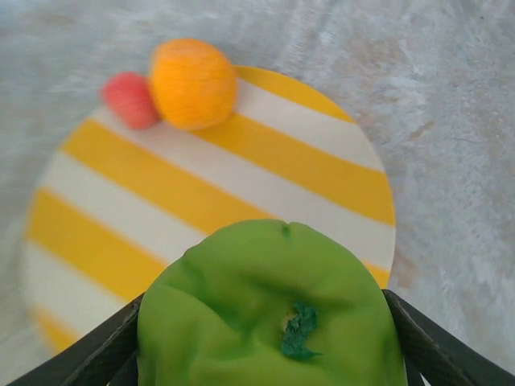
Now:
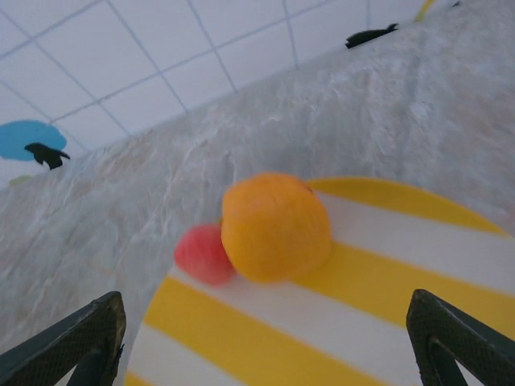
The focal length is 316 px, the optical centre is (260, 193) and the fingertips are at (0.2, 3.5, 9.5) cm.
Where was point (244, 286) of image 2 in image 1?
[157, 134]
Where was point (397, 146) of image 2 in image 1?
[302, 59]
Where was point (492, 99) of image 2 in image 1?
[375, 42]
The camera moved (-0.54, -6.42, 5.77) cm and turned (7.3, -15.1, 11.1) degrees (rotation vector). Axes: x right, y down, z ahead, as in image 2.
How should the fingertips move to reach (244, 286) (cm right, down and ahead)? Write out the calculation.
Same point in image 1: (157, 134)
Lens distortion: small
With the camera's turn undone = (157, 134) rotated by (-7.3, 15.1, -11.1) degrees = (239, 189)
Parallax in y = 189 − 286 = -97 px
Pixels from centre = 189 − 193 = -4 px
Depth = (focal length × move down − pixels from centre × move ahead) ÷ parallax = (316 × (-6.42) − (-4) × 5.77) ÷ (-97) = (-2028.72 − (-23.08)) ÷ (-97) = -2005.64 ÷ (-97) = 20.7 cm
Right of the camera = (x − centre x) × depth ÷ focal length = (244 − 260) × 20.7 ÷ 316 = -1.0 cm
Down from the camera = (y − centre y) × depth ÷ focal length = (286 − 193) × 20.7 ÷ 316 = 6.1 cm
From the fingertips = (right, down, depth) − fingertips = (-1.0, 6.1, 20.7) − (0.2, 3.5, 9.5) = (-1.2, 2.6, 11.2) cm
If I closed now, would that point be between the fingertips? no
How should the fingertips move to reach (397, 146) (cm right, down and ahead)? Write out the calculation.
Same point in image 1: (302, 59)
Lens distortion: small
With the camera's turn undone = (302, 59) rotated by (-7.3, 15.1, -11.1) degrees = (363, 84)
Parallax in y = 84 − 146 = -62 px
Pixels from centre = 84 − 193 = -109 px
Depth = (focal length × move down − pixels from centre × move ahead) ÷ parallax = (316 × (-6.42) − (-109) × 5.77) ÷ (-62) = (-2028.72 − (-628.93)) ÷ (-62) = -1399.79 ÷ (-62) = 22.6 cm
Right of the camera = (x − centre x) × depth ÷ focal length = (397 − 260) × 22.6 ÷ 316 = 9.8 cm
Down from the camera = (y − centre y) × depth ÷ focal length = (146 − 193) × 22.6 ÷ 316 = -3.4 cm
From the fingertips = (right, down, depth) − fingertips = (9.8, -3.4, 22.6) − (0.2, 3.5, 9.5) = (9.6, -6.9, 13.1) cm
If I closed now, would that point be between the fingertips? no
